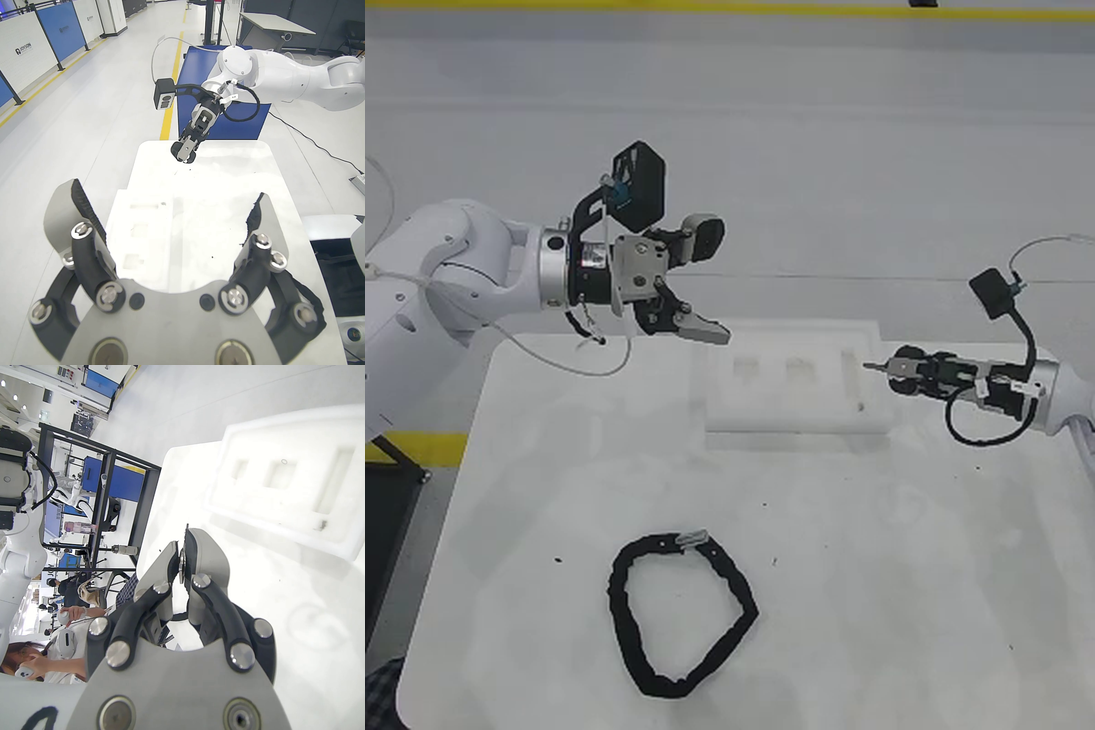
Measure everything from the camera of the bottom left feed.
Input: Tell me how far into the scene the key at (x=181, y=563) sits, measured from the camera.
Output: 4.5 in
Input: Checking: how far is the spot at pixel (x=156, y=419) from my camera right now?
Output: 93.4 in
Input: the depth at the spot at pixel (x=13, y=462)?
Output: 8.9 in
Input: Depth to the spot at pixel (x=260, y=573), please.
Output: 12.9 in
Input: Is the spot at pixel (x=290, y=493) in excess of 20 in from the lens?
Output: no
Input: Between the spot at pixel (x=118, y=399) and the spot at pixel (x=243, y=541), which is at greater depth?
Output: the spot at pixel (x=118, y=399)
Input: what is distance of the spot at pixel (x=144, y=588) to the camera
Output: 3.5 in
